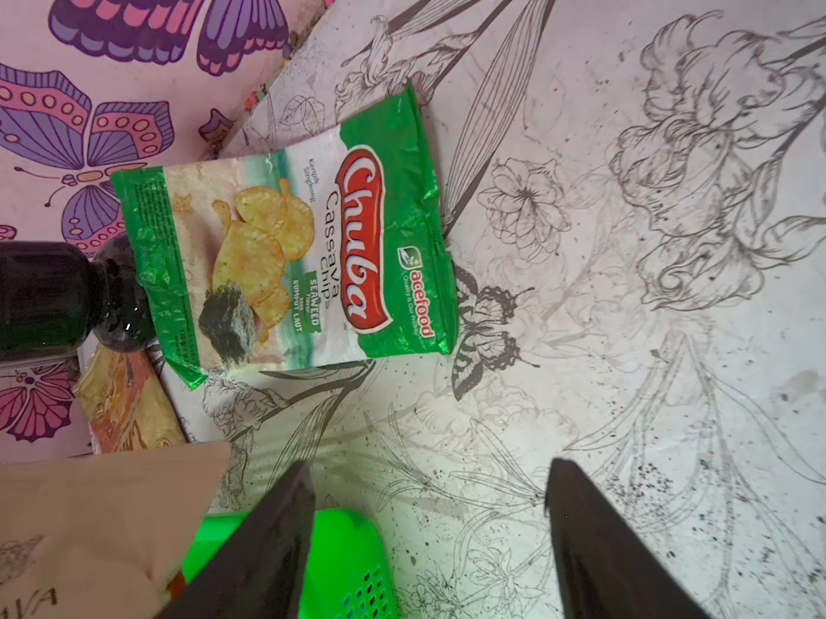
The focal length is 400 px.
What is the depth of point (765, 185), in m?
0.19
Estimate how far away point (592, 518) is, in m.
0.07
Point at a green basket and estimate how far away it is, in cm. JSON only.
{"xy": [346, 591], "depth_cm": 26.2}
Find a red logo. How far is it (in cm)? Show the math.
Pixel: (362, 170)
Edges: (356, 146), (367, 332)
Apparent span = √((367 − 356)² + (332 − 146)²) = 186 px
Actual span ≈ 14.1 cm
Depth = focal length × actual span / apparent span = 400 × 14.1 / 186 = 30.3 cm
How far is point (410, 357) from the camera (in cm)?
30.5
